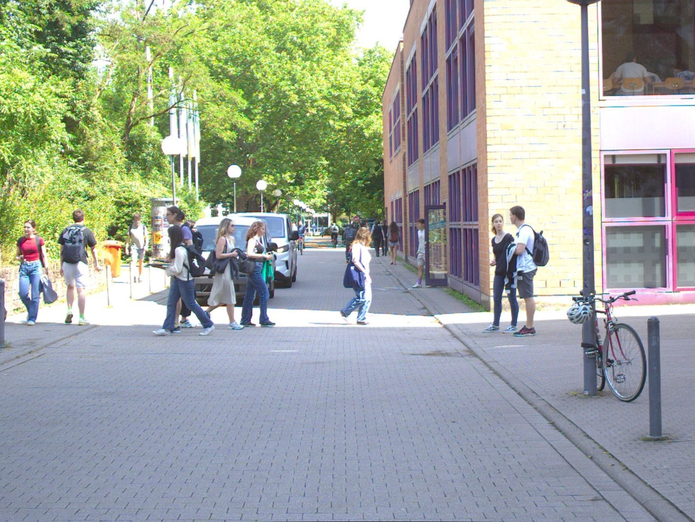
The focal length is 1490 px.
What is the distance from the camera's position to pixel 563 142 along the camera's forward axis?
1030 inches

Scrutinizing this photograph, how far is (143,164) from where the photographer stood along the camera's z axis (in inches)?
2451

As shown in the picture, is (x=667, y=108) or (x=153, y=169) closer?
(x=667, y=108)

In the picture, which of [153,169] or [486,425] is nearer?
[486,425]

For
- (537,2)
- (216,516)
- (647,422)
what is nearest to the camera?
(216,516)

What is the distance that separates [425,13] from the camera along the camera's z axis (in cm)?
5283

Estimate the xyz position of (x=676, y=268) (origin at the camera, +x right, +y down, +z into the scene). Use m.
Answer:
(5.85, 0.14, 26.43)

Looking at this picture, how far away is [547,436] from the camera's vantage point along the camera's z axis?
11181 millimetres

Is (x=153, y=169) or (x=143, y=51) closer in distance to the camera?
(x=143, y=51)

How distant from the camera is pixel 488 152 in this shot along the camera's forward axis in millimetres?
28162

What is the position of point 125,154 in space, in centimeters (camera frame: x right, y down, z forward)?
(-867, -412, 5825)

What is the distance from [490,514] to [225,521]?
1.46 meters

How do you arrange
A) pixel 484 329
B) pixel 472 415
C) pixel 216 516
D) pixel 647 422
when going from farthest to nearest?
pixel 484 329, pixel 472 415, pixel 647 422, pixel 216 516

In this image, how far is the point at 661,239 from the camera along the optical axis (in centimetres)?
2643

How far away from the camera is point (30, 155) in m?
25.8

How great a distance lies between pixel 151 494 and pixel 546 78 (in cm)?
1851

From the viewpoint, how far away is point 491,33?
27413 millimetres

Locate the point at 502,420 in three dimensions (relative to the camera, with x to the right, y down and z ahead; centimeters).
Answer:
(126, 129, 1212)

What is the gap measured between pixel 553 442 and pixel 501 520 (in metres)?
2.96

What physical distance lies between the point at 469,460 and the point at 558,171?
16.6m

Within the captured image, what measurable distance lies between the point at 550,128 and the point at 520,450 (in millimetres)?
16252

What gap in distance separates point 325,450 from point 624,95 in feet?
68.2

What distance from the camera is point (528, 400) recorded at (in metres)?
13.5
